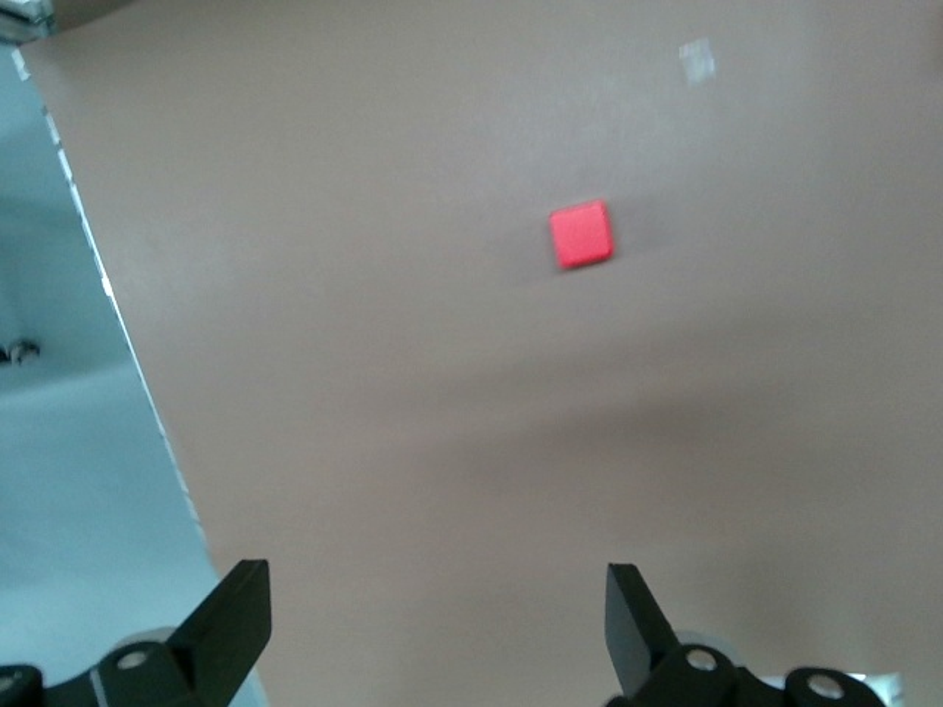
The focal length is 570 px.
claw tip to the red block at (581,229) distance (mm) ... 396
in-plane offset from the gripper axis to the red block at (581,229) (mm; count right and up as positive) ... 102, 147
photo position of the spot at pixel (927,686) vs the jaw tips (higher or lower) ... lower
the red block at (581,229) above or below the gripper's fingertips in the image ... above
